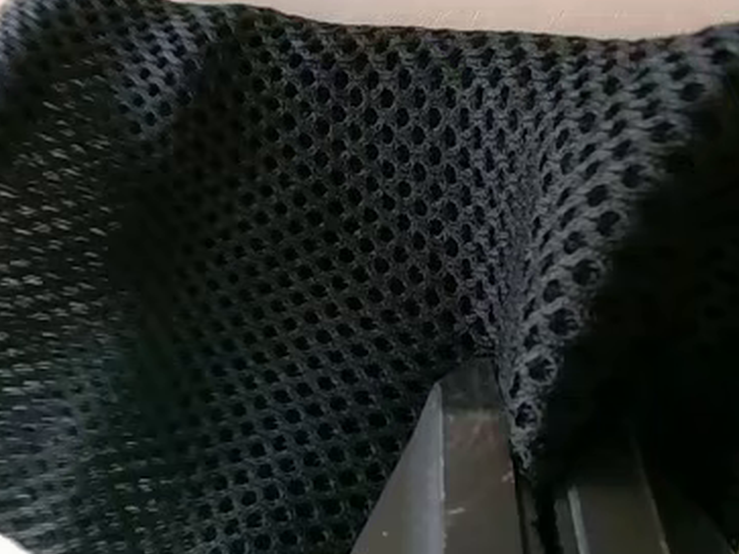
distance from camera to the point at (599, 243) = 3 in
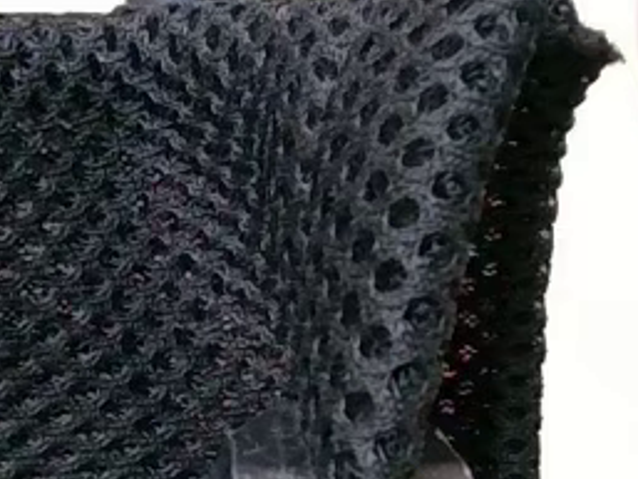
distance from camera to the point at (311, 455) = 3 in
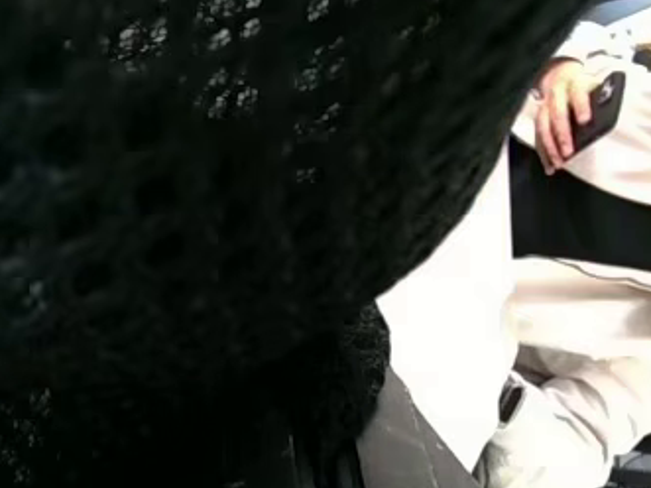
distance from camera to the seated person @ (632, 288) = 40 in
